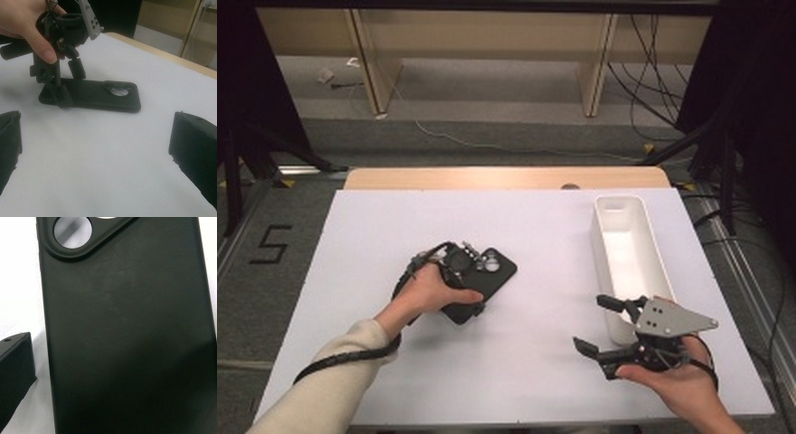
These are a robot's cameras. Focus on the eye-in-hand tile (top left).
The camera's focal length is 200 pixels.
**Question:** how far away is the case seen at (98, 96) from the camera in this shot
No need to be exact.
**Answer:** I'd estimate 0.33m.

**Question:** In this picture, how far from the camera is the spot at (115, 192)? No need to be exact.
**Answer:** Approximately 0.21m.

**Question:** the depth at the spot at (123, 37)? No need to be exact.
**Answer:** It's 0.68m away.

**Question:** Does the gap between the lens and the spot at (173, 14) exceed 3m? Answer yes or no.
**Answer:** no

**Question:** Guess how far the spot at (49, 152) is from the lens. No need to be exact.
**Answer:** Looks like 0.24m.

**Question:** How far would I have to move to get from the spot at (115, 192) to the case seen at (98, 96) in a straight line? No need to be exact.
**Answer:** My estimate is 0.17m.

